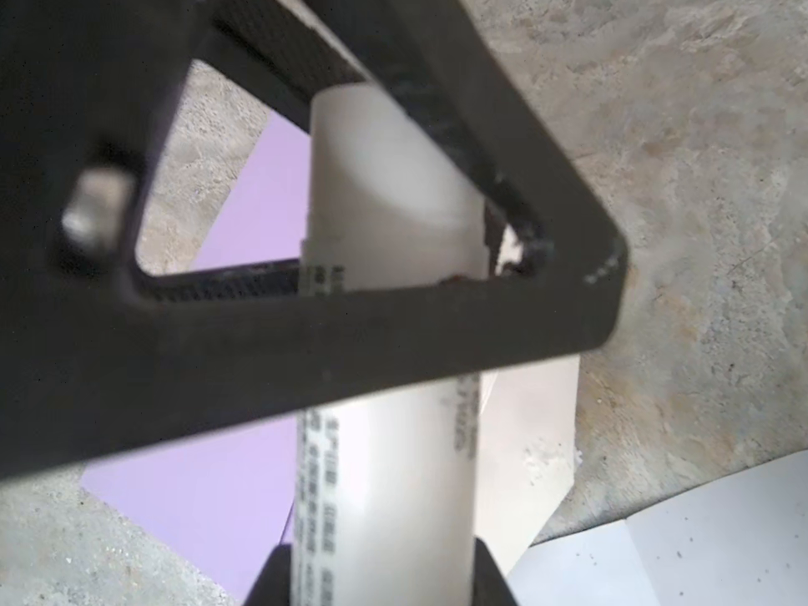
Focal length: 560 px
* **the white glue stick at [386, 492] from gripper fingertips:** 3.4 cm
